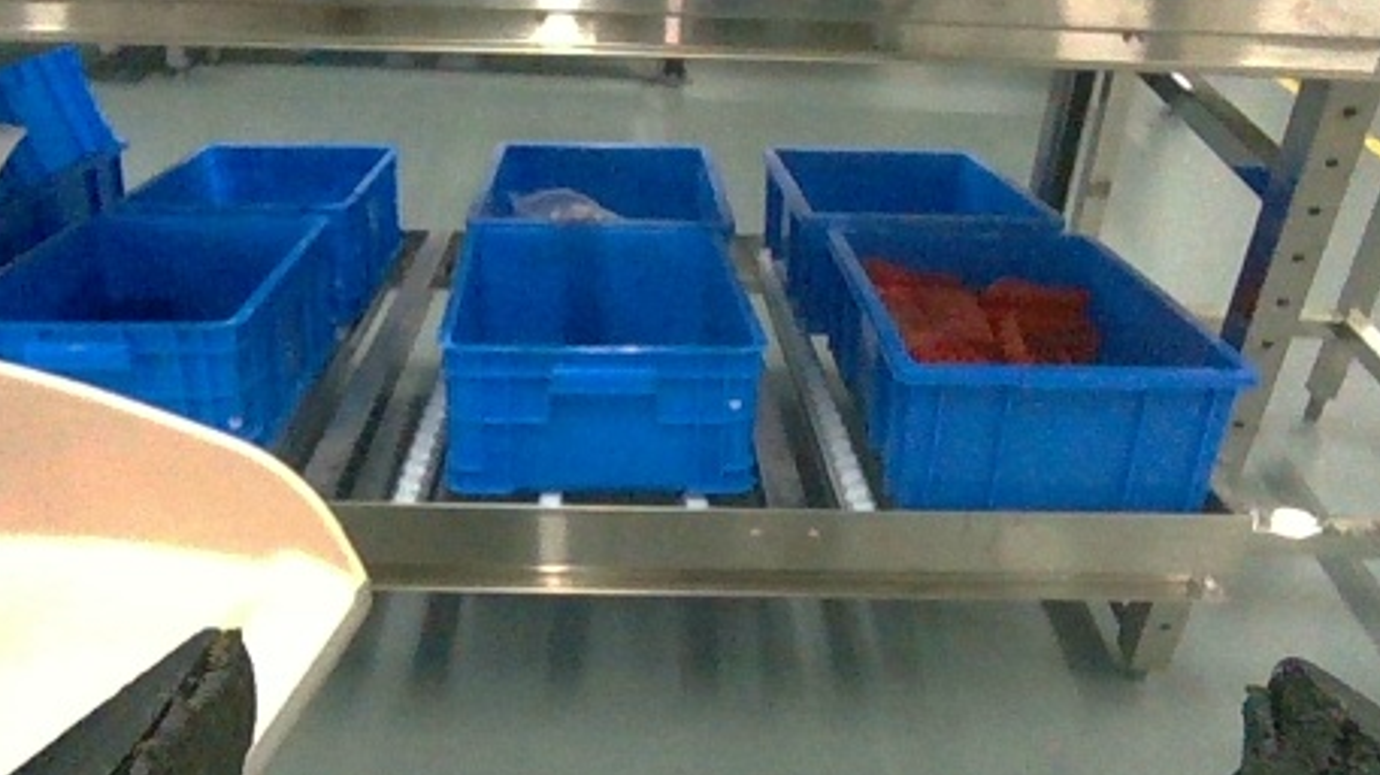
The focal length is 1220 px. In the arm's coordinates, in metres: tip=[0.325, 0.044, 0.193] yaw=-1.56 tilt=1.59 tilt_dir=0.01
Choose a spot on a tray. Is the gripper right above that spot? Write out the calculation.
Tray: at (10, 537)
Spot straight below the gripper: below the image
Error right in the image: about -0.162 m
Error up in the image: about 0.156 m
Image right, in the arm's axes = (cos(yaw), sin(yaw)) = (cos(-1.56), sin(-1.56)) = (0.011, -1.000)
Image up, in the arm's axes = (-sin(yaw), cos(yaw)) = (1.000, 0.011)
Move = error right * image right + error up * image up = -0.162 * (0.011, -1.000) + 0.156 * (1.000, 0.011) = (0.154, 0.164) m
Target = tip + move = (0.325, 0.044) + (0.154, 0.164) = (0.479, 0.208) m
Length of the move = sqrt(0.154^2 + 0.164^2) = 0.225 m
Lined up (within 0.02 m)? 0.225 >= 0.02, so no
